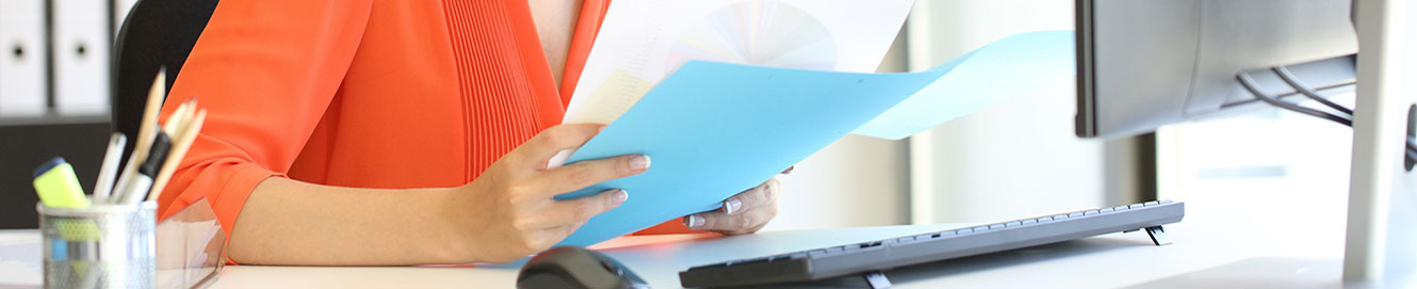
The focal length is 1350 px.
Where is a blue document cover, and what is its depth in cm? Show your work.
Position in the image: (748, 129)
Endpoints: (557, 197), (1068, 31)
Span in the image = sqrt((1068 - 557)**2 + (197 - 31)**2) = 537 px
Physical span ~ 43.0 cm
Depth = focal length * physical span / span in the image = 1350 * 43.0 / 537 = 108.1 cm
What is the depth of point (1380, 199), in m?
0.951
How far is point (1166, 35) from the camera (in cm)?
106.3
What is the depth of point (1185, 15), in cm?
107.9
